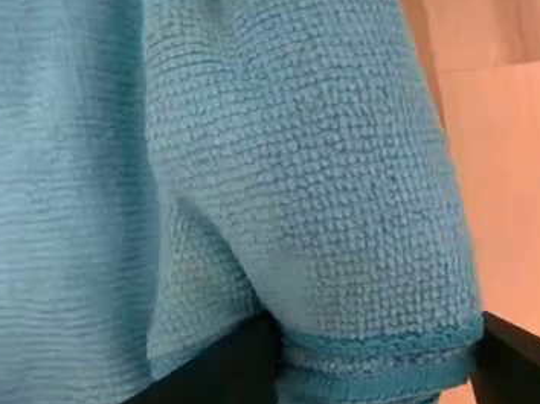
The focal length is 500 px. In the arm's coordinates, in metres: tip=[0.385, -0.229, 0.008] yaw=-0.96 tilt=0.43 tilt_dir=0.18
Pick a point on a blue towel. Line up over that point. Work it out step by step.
Blue towel: at (176, 142)
Going straight down, the gripper lands at: (367, 335)
Offset right in the image ≈ -0.040 m
Offset up in the image ≈ 0.039 m
Image right, in the arm's axes = (cos(yaw), sin(yaw)) = (cos(-0.96), sin(-0.96)) = (0.574, -0.819)
Image up, in the arm's axes = (-sin(yaw), cos(yaw)) = (0.819, 0.574)
Move = offset right × image right + offset up × image up = -0.040 × (0.574, -0.819) + 0.039 × (0.819, 0.574) = (0.009, 0.055) m
Goal = tip + move = (0.385, -0.229) + (0.009, 0.055) = (0.394, -0.174) m
Distance to move = √(0.009² + 0.055²) = 0.056 m
Lined up to begin with (within 0.02 m)? 0.056 ≥ 0.02, so no
